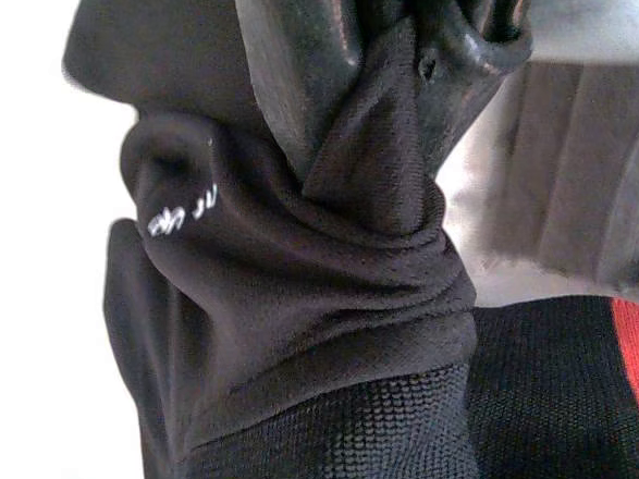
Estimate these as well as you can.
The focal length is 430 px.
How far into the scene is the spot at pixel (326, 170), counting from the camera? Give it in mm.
64 millimetres
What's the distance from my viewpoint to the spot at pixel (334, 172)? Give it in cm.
6.3 centimetres
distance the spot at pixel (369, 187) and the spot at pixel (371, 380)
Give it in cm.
2.8 centimetres
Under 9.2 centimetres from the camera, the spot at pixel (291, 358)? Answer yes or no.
yes
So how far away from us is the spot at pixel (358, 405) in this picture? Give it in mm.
63 millimetres
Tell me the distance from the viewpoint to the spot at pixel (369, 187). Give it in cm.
6.2 centimetres
